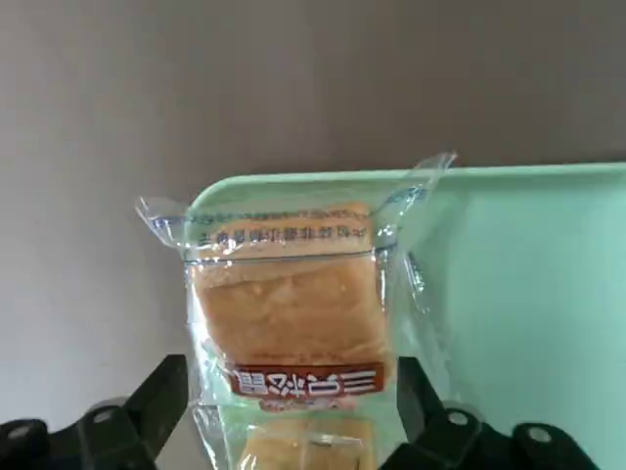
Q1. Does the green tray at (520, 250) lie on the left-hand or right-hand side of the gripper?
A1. Right

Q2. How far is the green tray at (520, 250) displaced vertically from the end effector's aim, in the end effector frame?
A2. Up by 45 mm

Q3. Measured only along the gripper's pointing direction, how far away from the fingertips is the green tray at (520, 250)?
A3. 18 mm

